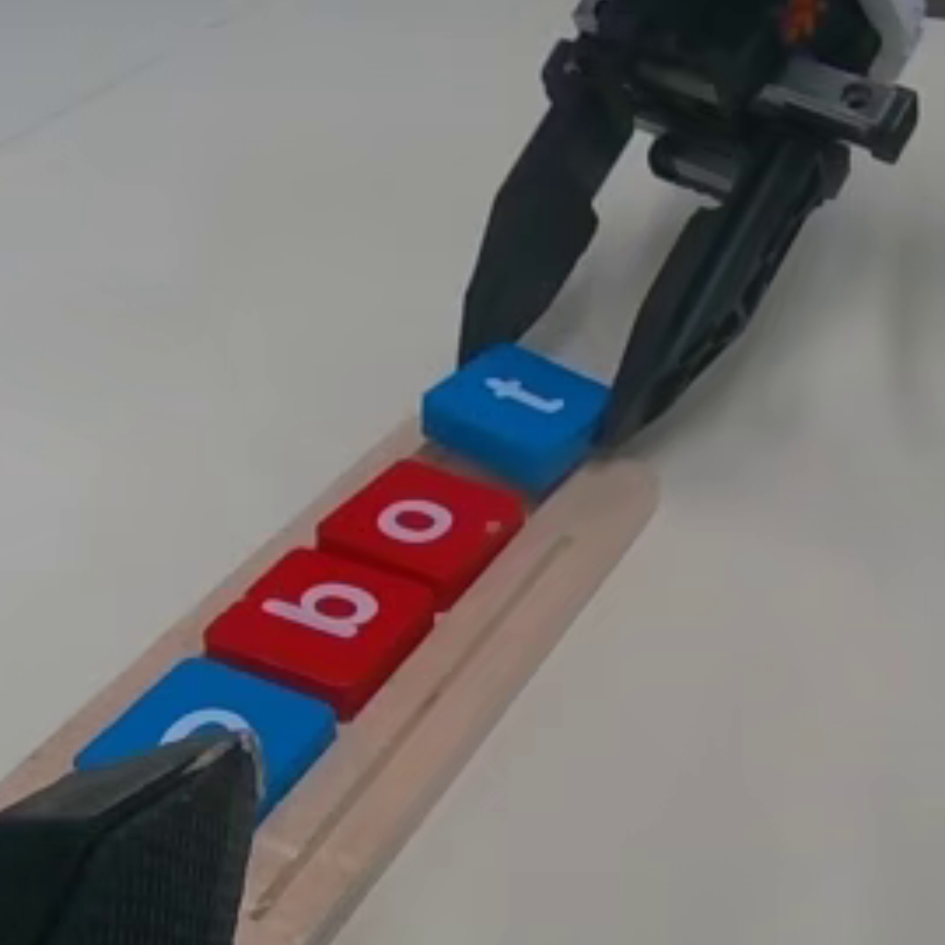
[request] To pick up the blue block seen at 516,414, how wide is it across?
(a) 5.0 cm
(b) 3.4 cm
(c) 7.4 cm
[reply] (b)
